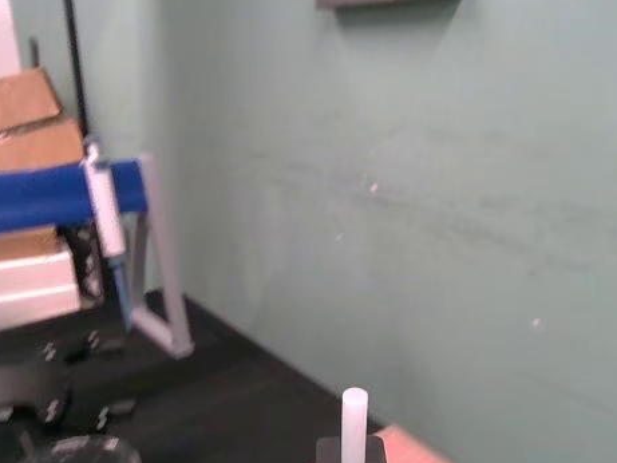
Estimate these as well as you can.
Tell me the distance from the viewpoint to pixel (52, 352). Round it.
About 20in.

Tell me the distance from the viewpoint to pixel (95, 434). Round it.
About 18in.

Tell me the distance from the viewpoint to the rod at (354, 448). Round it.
About 6in.

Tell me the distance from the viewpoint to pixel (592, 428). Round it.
About 28in.

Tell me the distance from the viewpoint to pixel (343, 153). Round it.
About 39in.

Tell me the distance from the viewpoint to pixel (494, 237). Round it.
About 30in.

